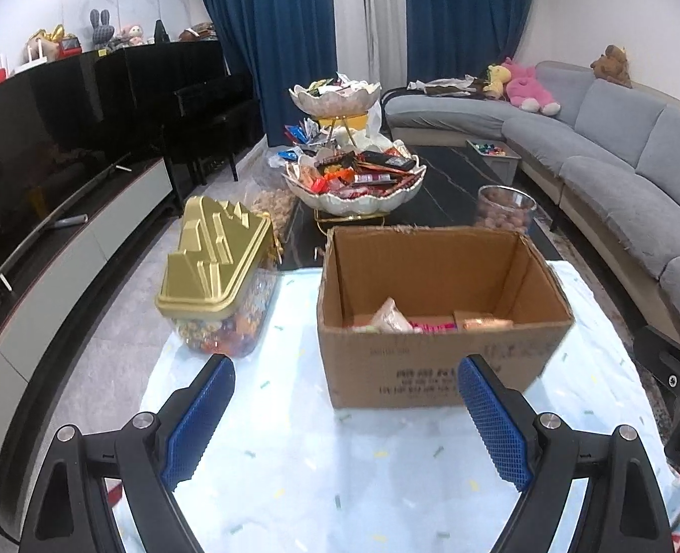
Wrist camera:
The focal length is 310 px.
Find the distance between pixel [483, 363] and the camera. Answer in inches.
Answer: Approx. 3.9 inches
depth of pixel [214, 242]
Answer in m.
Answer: Approx. 0.368 metres
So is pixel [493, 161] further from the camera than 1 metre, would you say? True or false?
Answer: True
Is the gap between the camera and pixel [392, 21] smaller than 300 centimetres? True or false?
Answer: True
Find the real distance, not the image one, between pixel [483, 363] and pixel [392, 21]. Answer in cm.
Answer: Approx. 278.9 centimetres
